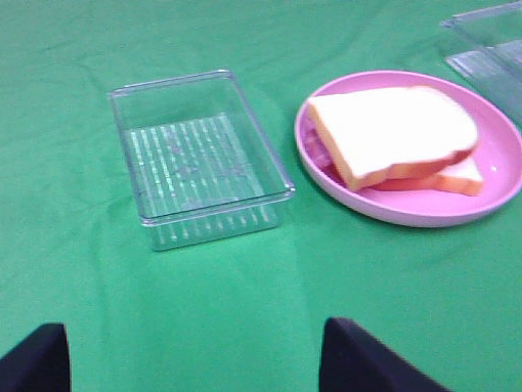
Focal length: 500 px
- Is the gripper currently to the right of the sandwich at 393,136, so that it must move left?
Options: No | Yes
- No
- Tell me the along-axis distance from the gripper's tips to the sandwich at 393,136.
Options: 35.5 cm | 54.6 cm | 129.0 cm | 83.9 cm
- 35.5 cm
